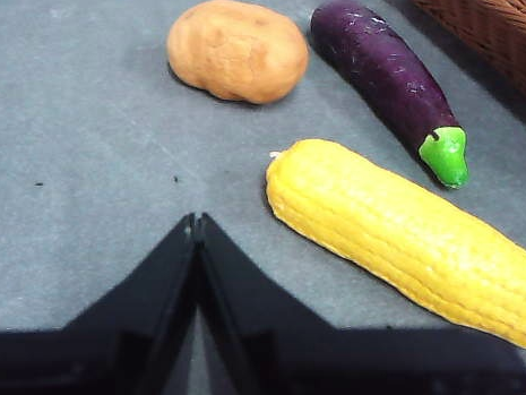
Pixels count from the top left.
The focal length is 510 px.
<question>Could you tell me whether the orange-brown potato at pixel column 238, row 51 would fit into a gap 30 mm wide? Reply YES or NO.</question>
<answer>NO</answer>
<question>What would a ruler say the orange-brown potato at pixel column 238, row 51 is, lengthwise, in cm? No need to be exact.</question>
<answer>9 cm</answer>
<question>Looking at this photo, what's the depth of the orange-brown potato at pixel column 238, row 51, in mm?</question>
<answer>300 mm</answer>
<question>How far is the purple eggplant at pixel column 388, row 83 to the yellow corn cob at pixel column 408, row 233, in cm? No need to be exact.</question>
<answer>13 cm</answer>
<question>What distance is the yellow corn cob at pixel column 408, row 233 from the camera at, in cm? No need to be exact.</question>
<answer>21 cm</answer>
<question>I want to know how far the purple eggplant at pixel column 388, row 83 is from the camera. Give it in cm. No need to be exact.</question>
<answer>31 cm</answer>
